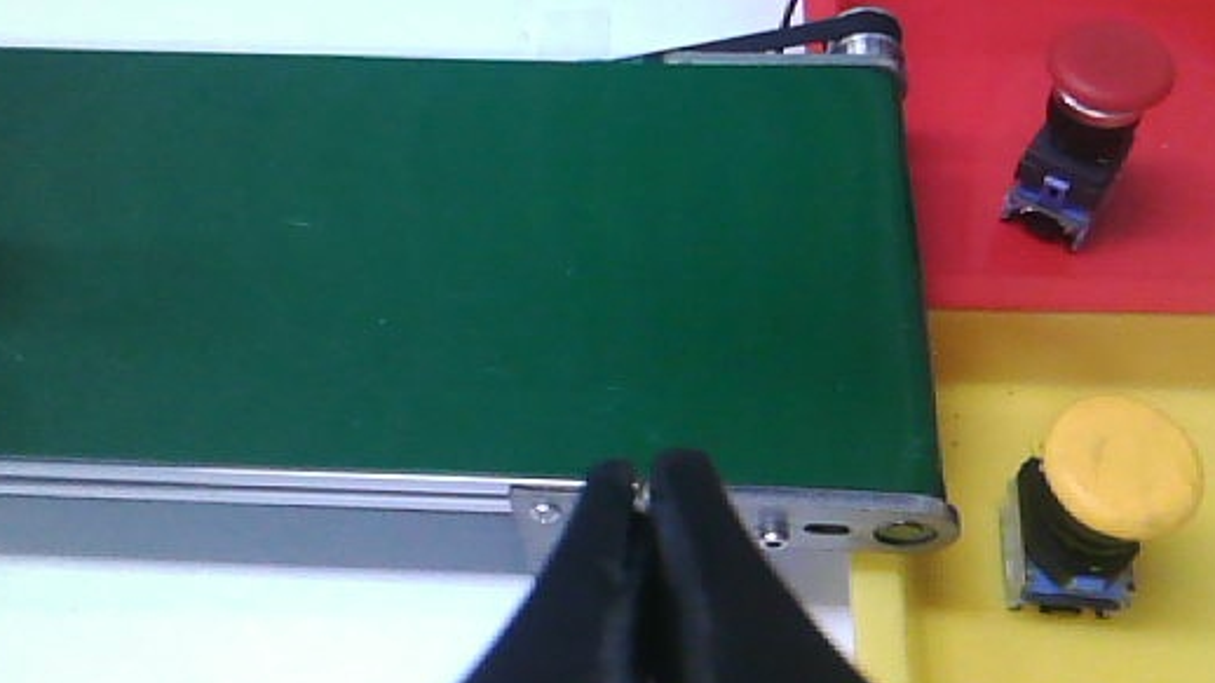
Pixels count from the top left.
1. Which side should I shove the yellow button near (x=1122, y=465) from, right or left, so it slides out of the frame across the more distant side edge?
right
2. Scanning sideways across the image, starting from which edge, right or left, would the yellow button near (x=1122, y=465) turn up sooner?
right
3. Turn the image a quarter turn counterclockwise. Which of the red button near (x=1110, y=62) or the yellow button near (x=1122, y=465) would then be further left?
the red button
